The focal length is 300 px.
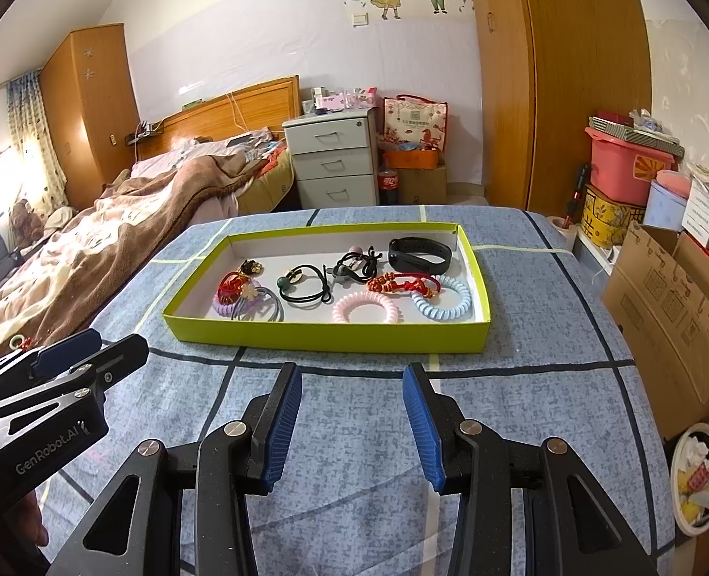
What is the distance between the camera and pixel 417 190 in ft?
5.137

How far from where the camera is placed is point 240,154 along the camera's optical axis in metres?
1.286

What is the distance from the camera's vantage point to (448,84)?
1342mm

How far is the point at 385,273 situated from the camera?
0.966 feet

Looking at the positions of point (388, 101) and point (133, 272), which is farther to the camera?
point (388, 101)

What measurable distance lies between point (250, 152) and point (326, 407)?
1.522m

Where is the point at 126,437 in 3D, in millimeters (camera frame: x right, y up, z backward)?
(-184, -119, -166)

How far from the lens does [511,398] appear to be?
0.559 feet

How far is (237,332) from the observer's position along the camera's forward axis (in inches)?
8.84

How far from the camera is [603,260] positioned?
2.272 feet

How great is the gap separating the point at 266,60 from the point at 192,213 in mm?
1373

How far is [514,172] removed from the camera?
990 mm

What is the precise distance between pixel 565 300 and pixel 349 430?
225 mm

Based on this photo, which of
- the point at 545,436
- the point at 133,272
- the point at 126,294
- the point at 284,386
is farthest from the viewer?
the point at 133,272

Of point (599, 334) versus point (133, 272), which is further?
point (133, 272)

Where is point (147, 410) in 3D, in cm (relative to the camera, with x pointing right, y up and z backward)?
(-17.1, -10.0, -18.7)

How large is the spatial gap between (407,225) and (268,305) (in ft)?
0.542
